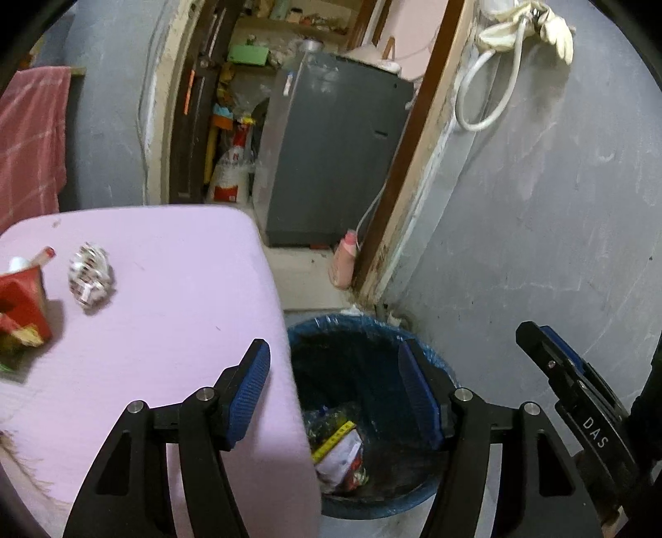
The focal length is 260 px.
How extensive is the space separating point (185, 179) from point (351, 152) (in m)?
0.880

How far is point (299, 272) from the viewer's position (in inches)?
40.39

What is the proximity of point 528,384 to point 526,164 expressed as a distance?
53.7cm

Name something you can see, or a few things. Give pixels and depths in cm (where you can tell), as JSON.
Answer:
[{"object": "pink table", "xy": [174, 298], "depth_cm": 15.9}, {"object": "red packet", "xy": [21, 298]}, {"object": "crumpled silver wrapper", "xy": [88, 277]}, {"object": "pink bottle", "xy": [343, 264], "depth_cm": 96.1}, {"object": "blue-lined trash bin", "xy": [438, 364]}, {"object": "yellow box", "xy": [331, 438], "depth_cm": 38.3}]

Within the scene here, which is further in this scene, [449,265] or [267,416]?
[449,265]

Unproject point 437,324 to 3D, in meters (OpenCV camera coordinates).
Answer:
(0.339, 0.147, 0.762)

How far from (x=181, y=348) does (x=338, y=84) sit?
0.958 metres

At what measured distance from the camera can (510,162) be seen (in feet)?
1.606

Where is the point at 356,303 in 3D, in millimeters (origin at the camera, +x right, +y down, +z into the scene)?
(92, 94, 951)

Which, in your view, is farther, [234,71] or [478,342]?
[234,71]

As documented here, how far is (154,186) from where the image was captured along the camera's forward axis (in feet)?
1.519

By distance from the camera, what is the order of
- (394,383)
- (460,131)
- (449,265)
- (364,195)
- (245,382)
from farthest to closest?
(364,195) > (449,265) > (460,131) > (394,383) > (245,382)

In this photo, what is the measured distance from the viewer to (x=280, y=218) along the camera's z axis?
1020 mm

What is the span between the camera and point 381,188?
1.069m

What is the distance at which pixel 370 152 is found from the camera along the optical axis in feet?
3.096

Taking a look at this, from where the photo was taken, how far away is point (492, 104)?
485mm

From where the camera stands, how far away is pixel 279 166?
86.9 centimetres

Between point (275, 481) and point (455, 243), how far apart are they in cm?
75.6
